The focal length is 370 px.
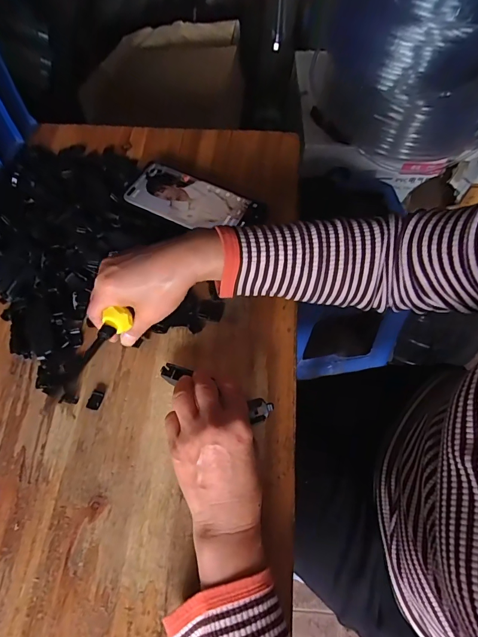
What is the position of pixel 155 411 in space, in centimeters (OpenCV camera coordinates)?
(-8.2, 9.3, 34.3)

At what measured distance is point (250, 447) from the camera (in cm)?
26.4

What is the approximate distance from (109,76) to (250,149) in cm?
63.3

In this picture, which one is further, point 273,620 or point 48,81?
point 48,81

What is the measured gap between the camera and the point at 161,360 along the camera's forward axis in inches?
14.54

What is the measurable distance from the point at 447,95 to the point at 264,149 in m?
0.48

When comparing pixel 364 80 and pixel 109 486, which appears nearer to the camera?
pixel 109 486

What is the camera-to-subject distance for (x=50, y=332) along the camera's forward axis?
1.219ft

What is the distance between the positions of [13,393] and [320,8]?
119.5 centimetres

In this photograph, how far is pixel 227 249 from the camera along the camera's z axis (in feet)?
1.03

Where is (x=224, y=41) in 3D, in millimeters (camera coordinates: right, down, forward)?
(-41, -688, 1061)

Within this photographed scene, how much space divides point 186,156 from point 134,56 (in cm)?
62.0

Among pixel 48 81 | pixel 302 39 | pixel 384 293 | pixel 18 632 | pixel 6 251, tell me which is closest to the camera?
pixel 18 632

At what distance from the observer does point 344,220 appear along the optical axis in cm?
35.5

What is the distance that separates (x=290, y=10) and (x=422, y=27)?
46.4cm

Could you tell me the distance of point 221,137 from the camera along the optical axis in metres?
0.53

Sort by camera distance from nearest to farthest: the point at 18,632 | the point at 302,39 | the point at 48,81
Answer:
1. the point at 18,632
2. the point at 48,81
3. the point at 302,39

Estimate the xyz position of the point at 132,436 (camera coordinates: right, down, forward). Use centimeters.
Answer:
(-10.2, 11.5, 33.1)

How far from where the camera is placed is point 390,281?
1.162 feet

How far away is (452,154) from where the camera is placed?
88.1 cm

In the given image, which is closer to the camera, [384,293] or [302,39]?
[384,293]

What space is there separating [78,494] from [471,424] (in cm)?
31.3

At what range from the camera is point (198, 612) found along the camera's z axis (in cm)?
22.2
